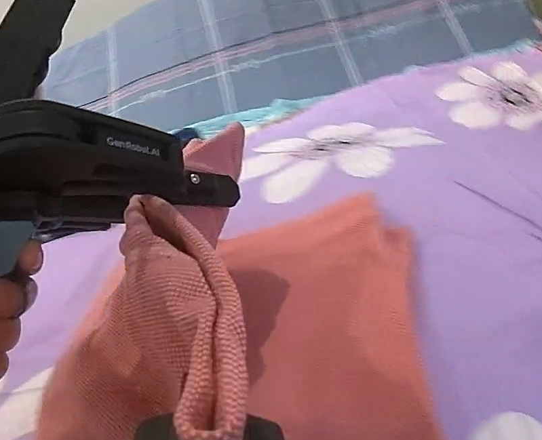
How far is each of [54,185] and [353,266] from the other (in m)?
0.18

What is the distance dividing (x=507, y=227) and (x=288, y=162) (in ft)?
0.83

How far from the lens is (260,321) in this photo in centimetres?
24.4

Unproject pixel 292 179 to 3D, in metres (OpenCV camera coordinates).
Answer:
(0.021, -0.039, 0.401)

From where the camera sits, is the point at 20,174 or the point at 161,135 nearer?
the point at 20,174

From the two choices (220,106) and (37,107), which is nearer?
(37,107)

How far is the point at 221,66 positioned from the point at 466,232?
2.935 ft

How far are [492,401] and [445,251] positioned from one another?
10.9 cm

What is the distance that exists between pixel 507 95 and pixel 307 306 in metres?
0.53

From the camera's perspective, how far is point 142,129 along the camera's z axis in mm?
157

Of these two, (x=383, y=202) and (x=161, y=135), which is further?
(x=383, y=202)

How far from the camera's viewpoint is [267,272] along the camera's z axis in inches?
11.19

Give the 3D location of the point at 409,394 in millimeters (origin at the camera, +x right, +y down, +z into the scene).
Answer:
(63, 73, 165)

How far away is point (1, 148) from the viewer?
0.12 m

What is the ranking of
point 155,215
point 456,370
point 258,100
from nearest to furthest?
1. point 155,215
2. point 456,370
3. point 258,100

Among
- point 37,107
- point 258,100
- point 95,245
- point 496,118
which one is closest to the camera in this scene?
point 37,107

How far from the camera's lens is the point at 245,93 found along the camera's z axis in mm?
987

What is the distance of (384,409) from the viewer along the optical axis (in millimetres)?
163

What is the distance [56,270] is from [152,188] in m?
0.31

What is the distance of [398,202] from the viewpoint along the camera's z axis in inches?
12.13

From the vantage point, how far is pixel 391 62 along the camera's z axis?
95.5cm

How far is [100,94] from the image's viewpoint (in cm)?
107.1

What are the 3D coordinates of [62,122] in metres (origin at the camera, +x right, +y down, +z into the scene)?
(-0.070, -0.036, 0.128)
